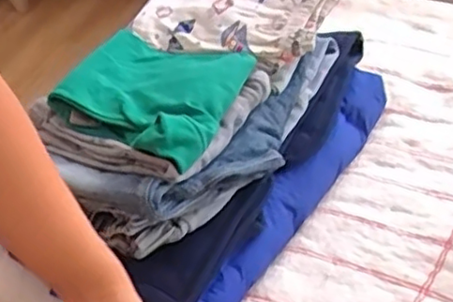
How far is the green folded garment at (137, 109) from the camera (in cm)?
58.8
